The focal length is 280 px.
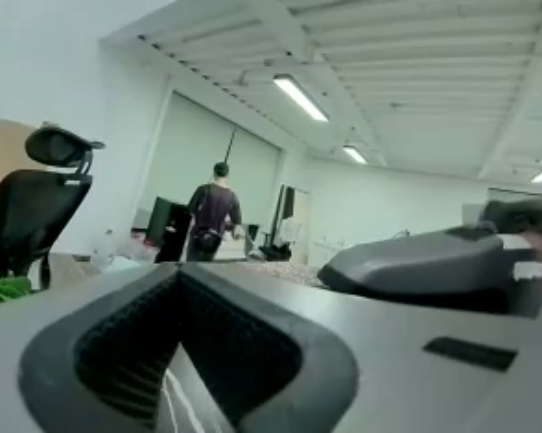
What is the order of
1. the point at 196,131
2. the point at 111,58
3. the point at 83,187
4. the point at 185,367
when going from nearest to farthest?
the point at 185,367 < the point at 83,187 < the point at 111,58 < the point at 196,131

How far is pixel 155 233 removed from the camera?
133.97 inches

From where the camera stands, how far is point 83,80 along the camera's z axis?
225.2cm

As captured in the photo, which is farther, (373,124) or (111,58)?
(373,124)

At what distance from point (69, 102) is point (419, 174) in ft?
20.81

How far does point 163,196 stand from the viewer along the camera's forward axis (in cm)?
380.5

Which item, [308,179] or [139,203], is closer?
[139,203]

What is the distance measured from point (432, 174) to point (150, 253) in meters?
5.50

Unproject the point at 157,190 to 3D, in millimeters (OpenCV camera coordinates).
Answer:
(-1549, -313, 3692)

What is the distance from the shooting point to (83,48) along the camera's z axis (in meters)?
2.12

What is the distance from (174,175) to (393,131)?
3.40 meters

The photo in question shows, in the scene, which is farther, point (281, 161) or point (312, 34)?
point (281, 161)

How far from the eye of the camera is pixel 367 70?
2672 millimetres

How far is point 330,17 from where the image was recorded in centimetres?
190.9

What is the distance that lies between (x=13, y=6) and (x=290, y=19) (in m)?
2.68

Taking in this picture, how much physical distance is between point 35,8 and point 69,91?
0.98 m

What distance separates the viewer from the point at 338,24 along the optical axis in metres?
1.99

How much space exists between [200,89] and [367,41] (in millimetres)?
2480

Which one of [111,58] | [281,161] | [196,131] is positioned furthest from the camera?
[281,161]

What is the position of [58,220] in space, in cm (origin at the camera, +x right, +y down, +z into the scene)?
(-83.5, 6.4, 93.0)

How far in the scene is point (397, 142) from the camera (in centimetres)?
478.6

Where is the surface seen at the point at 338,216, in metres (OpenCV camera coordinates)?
(1.478, 0.022, 6.548)

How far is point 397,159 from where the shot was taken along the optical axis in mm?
5717
